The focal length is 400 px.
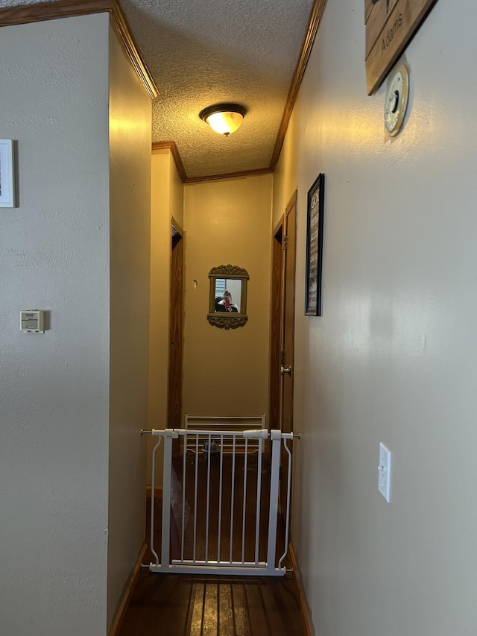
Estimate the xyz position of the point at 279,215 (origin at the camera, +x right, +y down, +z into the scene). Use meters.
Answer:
(0.34, -0.86, 3.37)

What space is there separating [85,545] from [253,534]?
1198 millimetres

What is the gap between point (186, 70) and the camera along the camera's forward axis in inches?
82.3

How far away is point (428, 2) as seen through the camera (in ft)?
2.21

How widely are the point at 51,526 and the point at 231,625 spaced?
0.92 m

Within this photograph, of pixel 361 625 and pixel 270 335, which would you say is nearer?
pixel 361 625

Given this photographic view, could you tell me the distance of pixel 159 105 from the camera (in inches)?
96.0

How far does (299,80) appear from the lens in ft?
6.96

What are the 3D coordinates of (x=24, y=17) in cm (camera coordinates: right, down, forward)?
(-84, -117, 156)

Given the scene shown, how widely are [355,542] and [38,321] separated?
4.50 feet

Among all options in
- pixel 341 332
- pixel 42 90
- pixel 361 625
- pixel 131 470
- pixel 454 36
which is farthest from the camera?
pixel 131 470

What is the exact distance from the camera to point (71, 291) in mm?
1608

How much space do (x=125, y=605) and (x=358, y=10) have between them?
248 centimetres

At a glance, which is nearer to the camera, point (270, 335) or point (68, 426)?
point (68, 426)

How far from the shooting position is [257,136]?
3016mm

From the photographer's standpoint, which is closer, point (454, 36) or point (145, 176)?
point (454, 36)

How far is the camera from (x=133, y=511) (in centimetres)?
204

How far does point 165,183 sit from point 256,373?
1.98m

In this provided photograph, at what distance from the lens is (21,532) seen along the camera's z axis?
164cm

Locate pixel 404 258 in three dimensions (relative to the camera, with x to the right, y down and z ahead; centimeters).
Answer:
(33, -12, 80)

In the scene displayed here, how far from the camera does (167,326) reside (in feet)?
10.4

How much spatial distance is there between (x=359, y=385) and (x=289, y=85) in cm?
192

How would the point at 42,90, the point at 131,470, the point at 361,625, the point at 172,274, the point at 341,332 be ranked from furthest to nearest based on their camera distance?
the point at 172,274 > the point at 131,470 > the point at 42,90 > the point at 341,332 > the point at 361,625
